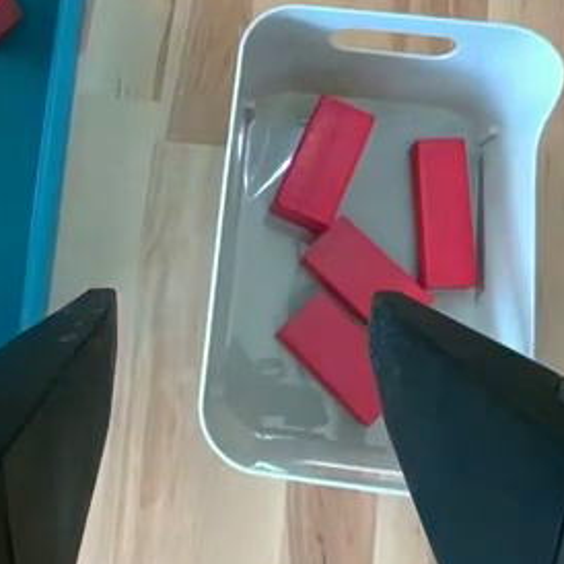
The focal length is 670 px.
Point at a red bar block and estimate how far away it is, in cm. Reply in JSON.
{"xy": [346, 262], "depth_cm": 32.5}
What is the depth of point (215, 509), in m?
0.319
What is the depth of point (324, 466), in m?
0.273
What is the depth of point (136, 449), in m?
0.326
